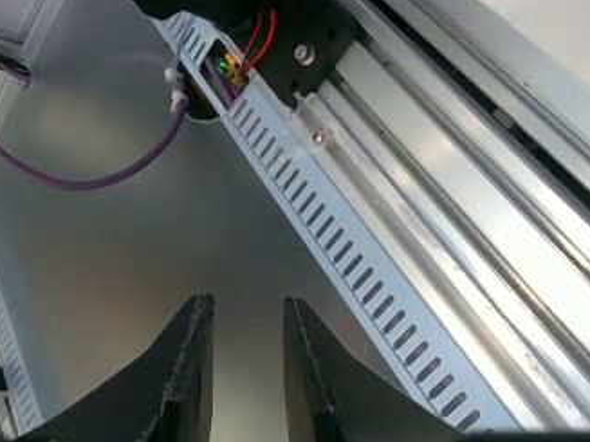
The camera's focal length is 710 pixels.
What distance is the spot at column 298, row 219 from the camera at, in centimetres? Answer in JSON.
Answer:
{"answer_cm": 45.3}
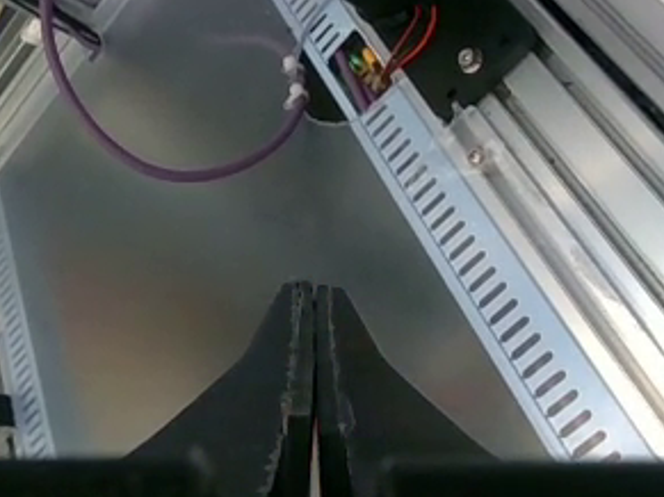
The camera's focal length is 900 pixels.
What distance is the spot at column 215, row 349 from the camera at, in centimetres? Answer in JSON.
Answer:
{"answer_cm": 58.1}
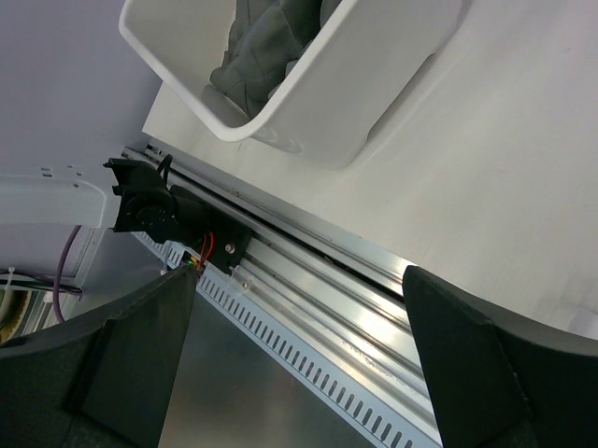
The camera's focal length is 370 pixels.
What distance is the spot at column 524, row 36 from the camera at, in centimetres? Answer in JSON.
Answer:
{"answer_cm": 34.8}
